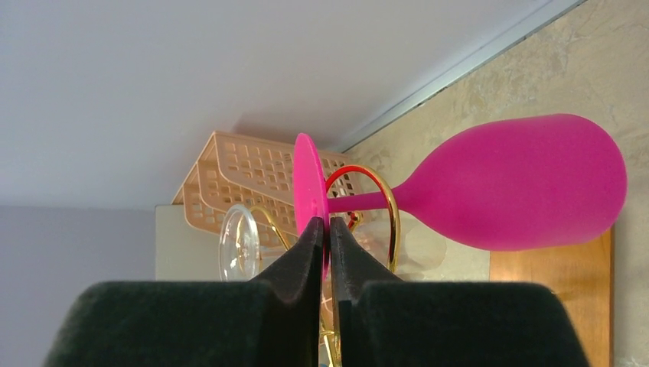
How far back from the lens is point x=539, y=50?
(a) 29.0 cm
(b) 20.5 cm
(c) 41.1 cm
c
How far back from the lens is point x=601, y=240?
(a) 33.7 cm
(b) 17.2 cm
a
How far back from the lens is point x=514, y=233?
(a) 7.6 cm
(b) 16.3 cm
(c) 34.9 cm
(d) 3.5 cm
b
